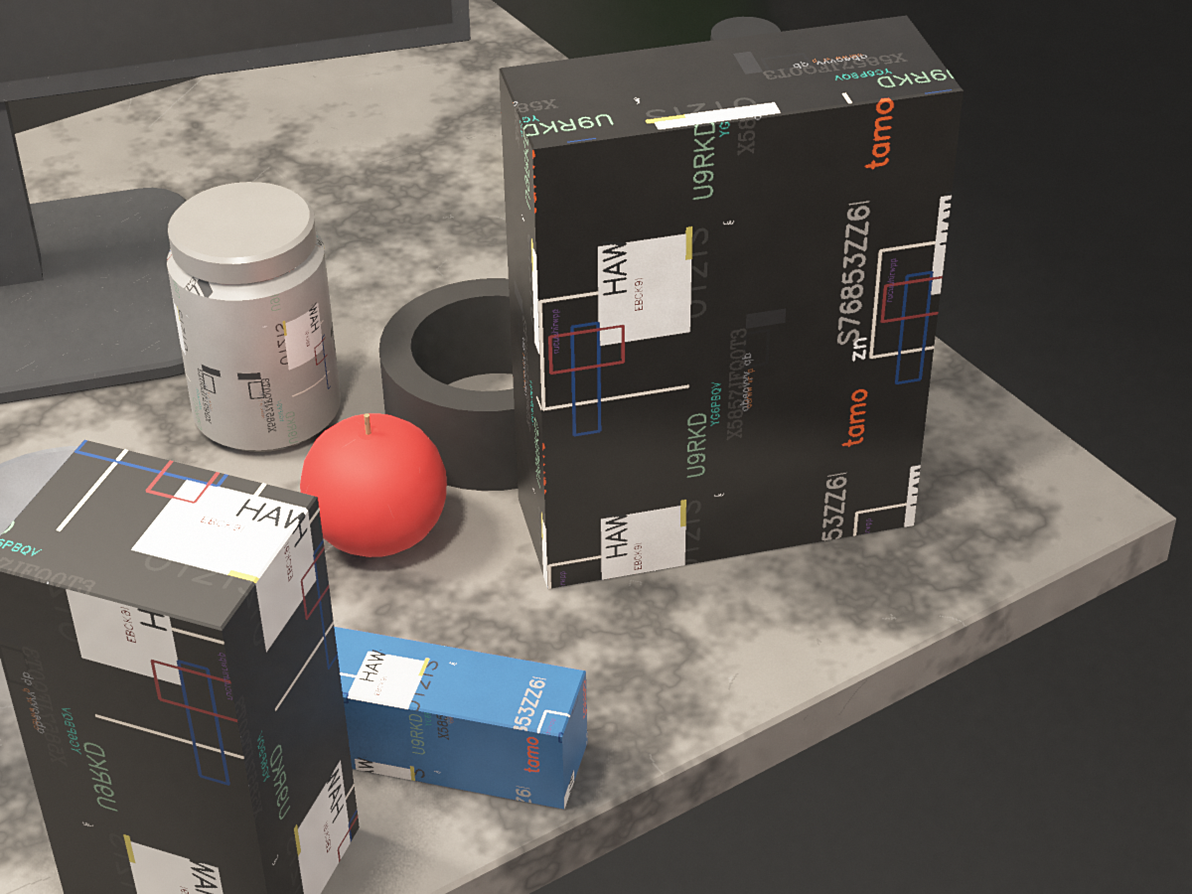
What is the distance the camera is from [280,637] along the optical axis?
0.72 meters

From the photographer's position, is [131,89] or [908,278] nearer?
[908,278]

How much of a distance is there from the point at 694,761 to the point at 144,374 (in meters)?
0.37

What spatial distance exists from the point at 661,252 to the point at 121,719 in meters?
0.28

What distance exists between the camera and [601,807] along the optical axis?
0.84 metres

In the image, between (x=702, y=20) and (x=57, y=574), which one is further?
(x=702, y=20)

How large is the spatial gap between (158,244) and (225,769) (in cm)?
48.4

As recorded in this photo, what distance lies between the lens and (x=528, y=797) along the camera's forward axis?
842mm

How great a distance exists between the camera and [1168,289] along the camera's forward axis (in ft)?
8.48

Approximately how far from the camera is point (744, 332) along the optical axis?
874 mm

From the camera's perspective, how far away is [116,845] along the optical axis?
0.78 meters

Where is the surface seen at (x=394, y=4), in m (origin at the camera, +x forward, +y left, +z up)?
(1.053, 0.101, 0.221)

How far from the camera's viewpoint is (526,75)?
83.5cm

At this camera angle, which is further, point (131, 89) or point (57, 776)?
point (131, 89)

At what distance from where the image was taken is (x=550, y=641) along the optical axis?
36.03 inches

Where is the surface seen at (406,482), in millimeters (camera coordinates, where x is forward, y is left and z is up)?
(922, 83, -15)

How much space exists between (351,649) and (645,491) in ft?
0.49

